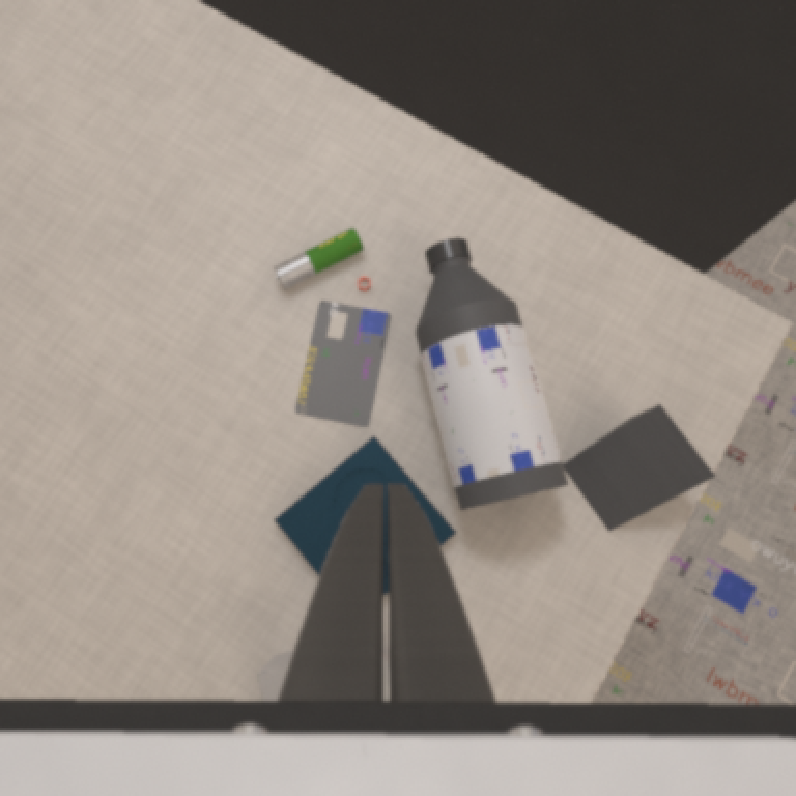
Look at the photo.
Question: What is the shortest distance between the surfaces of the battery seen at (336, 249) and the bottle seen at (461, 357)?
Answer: 5 cm.

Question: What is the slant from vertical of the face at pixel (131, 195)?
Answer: 90 degrees.

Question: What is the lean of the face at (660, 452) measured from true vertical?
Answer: 50 degrees.

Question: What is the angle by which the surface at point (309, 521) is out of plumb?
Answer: 90 degrees.

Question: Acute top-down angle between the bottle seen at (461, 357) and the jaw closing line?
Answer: 77 degrees.

